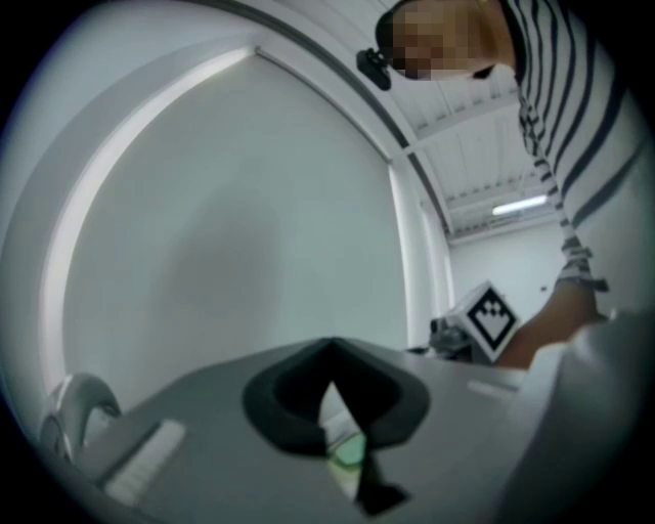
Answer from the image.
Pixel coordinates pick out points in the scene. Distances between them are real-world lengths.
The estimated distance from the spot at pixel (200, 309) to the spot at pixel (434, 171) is 285 centimeters.
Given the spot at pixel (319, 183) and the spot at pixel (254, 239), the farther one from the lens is the spot at pixel (319, 183).
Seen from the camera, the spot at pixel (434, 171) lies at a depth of 187 centimeters.
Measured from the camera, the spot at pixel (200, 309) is 24 centimeters away.
